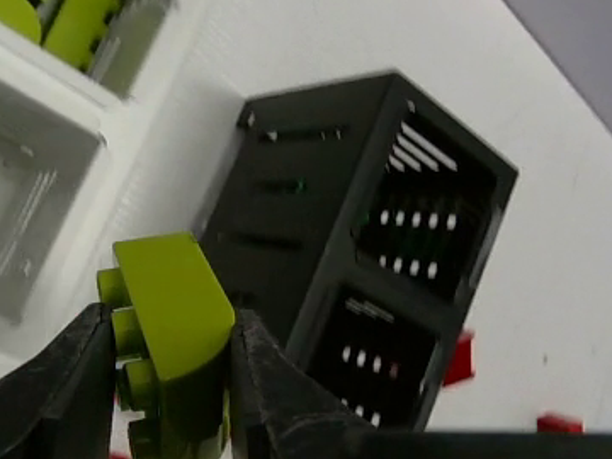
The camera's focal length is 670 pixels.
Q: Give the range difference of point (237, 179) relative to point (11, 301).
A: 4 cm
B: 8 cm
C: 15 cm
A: C
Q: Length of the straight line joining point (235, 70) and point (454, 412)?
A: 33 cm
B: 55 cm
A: A
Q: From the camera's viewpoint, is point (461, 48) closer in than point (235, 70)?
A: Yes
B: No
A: B
